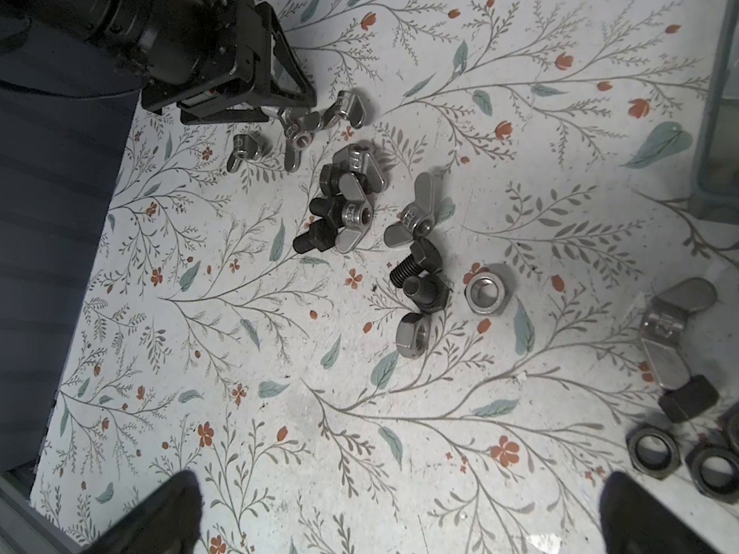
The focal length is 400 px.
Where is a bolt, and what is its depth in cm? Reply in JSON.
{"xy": [424, 261], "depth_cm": 25.2}
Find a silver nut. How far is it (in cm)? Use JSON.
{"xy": [412, 338], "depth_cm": 24.1}
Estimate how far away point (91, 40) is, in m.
0.231
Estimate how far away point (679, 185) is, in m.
0.214
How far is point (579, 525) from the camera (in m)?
0.204
